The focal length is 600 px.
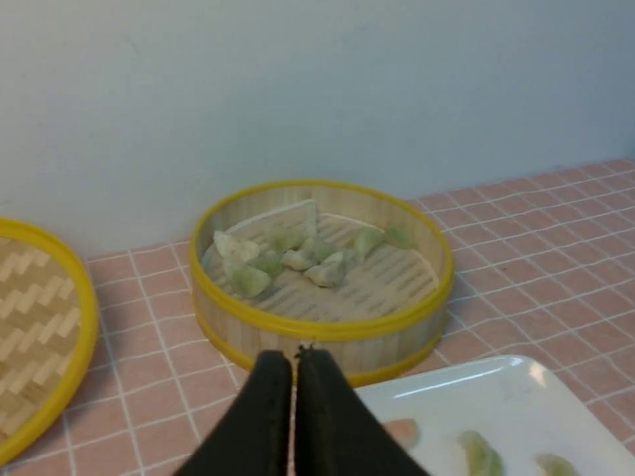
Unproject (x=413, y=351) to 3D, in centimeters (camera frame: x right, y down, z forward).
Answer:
(8.5, 10.1, 53.7)

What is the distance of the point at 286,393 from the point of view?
0.095 metres

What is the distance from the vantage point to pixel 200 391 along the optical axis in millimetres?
508

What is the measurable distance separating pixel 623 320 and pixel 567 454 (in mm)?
210

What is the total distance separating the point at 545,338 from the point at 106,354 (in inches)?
16.53

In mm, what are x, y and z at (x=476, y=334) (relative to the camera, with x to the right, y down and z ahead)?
(155, 95, 596)

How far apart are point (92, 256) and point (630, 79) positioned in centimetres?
77.2

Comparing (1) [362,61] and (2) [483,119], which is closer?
(1) [362,61]

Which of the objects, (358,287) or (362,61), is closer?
(358,287)

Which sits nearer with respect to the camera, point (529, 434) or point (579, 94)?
point (529, 434)

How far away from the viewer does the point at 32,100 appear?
54.5 cm

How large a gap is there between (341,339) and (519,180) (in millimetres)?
506

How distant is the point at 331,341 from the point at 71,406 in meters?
0.222

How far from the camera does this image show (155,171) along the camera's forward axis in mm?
640

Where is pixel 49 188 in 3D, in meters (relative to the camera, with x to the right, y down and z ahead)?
(-0.274, -0.051, 0.599)

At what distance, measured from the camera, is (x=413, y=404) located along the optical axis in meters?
0.506

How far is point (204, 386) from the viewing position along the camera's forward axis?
1.680 ft

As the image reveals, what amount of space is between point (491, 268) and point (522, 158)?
0.256 m

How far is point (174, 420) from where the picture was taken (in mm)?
481

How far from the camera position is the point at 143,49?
56.5cm

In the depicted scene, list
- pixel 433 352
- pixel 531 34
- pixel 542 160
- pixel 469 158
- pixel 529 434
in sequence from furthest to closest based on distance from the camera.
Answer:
1. pixel 542 160
2. pixel 469 158
3. pixel 531 34
4. pixel 433 352
5. pixel 529 434

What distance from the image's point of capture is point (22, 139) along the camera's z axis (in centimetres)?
56.1

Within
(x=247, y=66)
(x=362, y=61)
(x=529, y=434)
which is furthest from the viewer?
(x=362, y=61)
